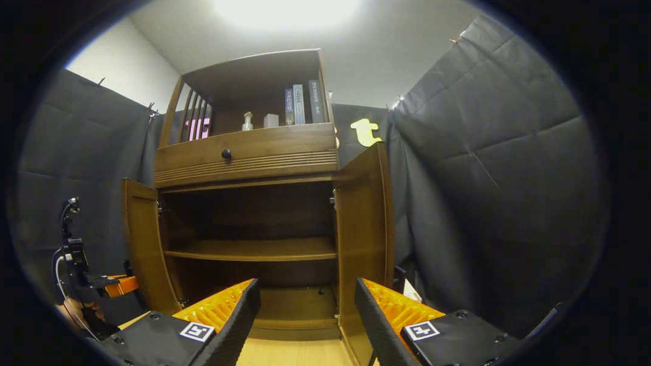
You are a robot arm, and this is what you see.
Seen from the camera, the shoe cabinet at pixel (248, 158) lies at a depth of 0.47 meters.
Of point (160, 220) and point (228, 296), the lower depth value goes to point (228, 296).
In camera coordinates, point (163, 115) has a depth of 1.04 meters.
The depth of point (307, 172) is 0.47 meters.
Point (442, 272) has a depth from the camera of 0.77 meters.
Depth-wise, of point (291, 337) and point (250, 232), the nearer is point (291, 337).
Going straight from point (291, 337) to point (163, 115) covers 1.73 meters.
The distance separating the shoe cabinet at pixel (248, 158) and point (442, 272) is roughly 1.02 meters.
